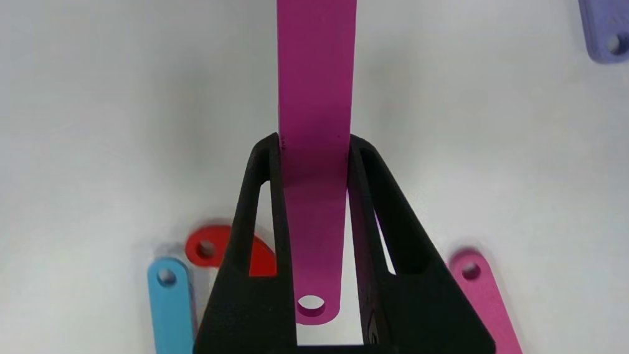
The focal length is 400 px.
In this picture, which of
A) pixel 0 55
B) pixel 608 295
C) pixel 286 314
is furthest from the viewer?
pixel 608 295

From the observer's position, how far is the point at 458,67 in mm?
188

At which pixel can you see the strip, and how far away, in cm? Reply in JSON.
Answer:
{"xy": [317, 68], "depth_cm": 11.3}

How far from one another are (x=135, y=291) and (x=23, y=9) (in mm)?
151

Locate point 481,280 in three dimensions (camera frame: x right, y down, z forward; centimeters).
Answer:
(8.1, 5.0, 20.3)

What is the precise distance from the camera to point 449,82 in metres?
0.189

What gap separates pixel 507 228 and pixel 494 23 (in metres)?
0.097

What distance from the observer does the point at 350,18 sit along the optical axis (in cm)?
10.7

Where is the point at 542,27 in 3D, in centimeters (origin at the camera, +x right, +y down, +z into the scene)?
(10.2, -6.7, 18.5)

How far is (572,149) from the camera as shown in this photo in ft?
0.644

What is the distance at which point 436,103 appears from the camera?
19.1 cm

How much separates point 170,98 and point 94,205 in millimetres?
68

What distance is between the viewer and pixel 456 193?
0.655 ft

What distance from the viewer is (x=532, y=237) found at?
0.205 metres

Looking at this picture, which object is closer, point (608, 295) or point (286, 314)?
point (286, 314)

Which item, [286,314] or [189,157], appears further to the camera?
[189,157]

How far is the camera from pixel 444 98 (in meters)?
0.190

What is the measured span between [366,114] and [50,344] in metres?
0.210
